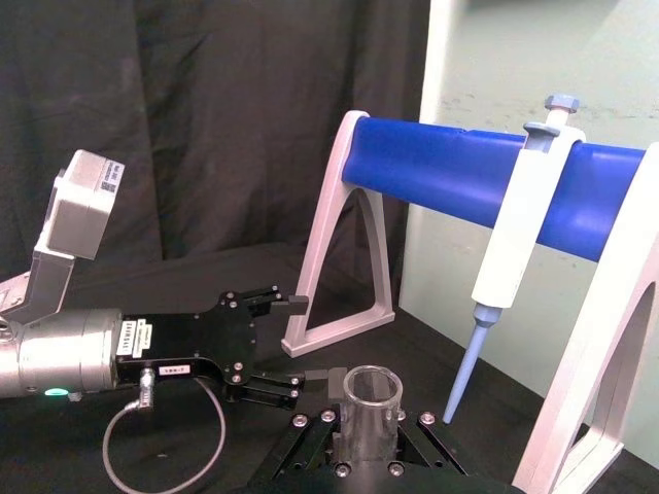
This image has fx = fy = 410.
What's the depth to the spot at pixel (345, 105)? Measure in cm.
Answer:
77.3 cm
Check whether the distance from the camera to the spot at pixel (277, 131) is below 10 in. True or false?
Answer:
false
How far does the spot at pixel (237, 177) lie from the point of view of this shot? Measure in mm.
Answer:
733 mm
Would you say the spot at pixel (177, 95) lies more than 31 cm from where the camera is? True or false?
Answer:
true
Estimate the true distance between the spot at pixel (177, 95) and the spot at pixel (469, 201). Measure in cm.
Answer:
51.2 cm
